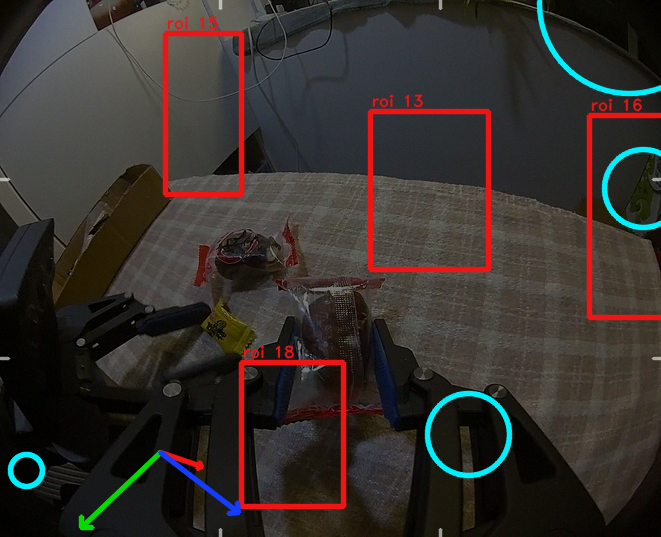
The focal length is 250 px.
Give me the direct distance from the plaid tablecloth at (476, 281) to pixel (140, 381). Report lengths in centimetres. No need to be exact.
27 centimetres
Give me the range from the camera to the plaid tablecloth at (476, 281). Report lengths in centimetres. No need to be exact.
14 centimetres
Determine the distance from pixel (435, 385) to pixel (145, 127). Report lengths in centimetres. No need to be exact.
64 centimetres
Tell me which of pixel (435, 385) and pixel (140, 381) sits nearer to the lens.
Pixel (435, 385)
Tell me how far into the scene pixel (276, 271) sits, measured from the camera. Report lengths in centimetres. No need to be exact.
19 centimetres
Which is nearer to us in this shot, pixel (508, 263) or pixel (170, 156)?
Pixel (508, 263)
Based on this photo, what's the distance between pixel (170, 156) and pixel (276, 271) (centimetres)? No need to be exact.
51 centimetres
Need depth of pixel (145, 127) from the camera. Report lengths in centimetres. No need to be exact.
39 centimetres
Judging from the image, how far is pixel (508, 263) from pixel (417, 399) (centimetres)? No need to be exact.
12 centimetres
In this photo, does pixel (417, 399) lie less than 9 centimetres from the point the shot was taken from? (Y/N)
Y
